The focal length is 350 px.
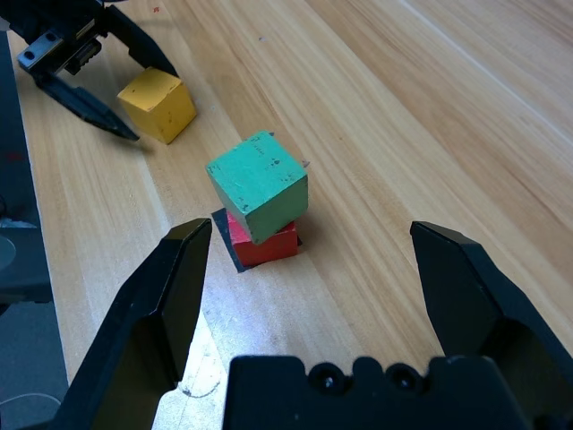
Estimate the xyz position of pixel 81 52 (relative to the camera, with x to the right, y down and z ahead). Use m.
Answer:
(-0.161, -0.131, 0.283)

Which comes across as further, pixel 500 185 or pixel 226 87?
pixel 226 87

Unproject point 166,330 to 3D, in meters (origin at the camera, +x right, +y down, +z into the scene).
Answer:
(-0.027, 0.027, 0.082)

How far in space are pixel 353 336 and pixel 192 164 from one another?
0.596 feet

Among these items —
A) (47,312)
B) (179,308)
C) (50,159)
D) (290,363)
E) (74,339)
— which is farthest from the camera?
(47,312)

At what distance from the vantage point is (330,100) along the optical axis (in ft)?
1.040

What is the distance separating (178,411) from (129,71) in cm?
31.7

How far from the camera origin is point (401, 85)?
1.051 feet

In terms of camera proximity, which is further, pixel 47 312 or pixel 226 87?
pixel 47 312

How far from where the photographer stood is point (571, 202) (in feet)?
0.821

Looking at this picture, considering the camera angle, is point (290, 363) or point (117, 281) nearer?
point (290, 363)

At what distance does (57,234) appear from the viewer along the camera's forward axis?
0.267 m

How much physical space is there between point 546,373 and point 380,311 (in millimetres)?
159

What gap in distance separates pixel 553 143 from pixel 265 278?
25.0 cm

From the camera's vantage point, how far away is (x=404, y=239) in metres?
0.249

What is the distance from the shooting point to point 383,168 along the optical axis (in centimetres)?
27.8

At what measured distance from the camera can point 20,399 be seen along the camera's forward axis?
90.7 cm

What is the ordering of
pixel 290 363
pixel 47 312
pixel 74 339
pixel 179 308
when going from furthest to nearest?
pixel 47 312, pixel 74 339, pixel 179 308, pixel 290 363

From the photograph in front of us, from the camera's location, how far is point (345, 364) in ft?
0.695

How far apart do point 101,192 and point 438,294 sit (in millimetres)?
265

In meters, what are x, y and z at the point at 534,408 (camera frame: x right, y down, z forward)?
(0.052, 0.040, 0.072)

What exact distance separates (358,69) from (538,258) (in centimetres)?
21.9

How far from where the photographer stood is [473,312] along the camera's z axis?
8.9 cm
